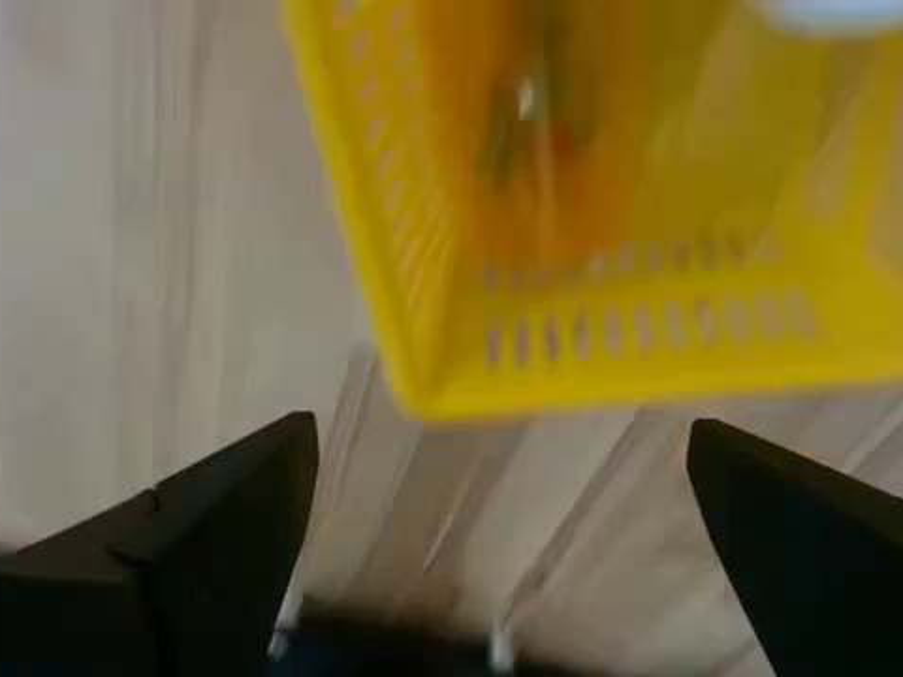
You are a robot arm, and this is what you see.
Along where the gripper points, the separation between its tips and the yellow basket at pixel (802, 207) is 5.6 centimeters.
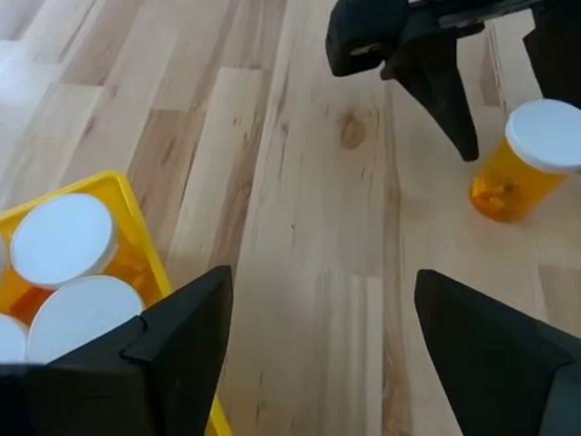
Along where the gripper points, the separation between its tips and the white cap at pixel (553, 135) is 11.1 centimeters.
